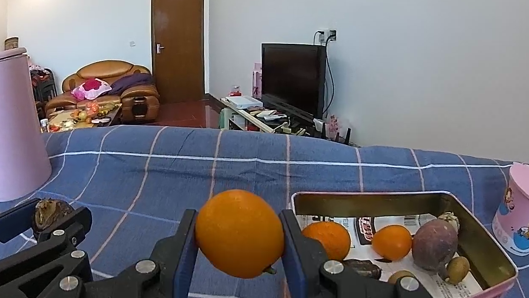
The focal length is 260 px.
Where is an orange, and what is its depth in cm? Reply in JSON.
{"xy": [239, 231], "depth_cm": 9.3}
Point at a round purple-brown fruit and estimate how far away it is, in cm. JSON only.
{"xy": [435, 241], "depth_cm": 16.7}
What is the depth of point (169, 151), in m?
0.34
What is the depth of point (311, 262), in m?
0.08
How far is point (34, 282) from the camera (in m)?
0.07
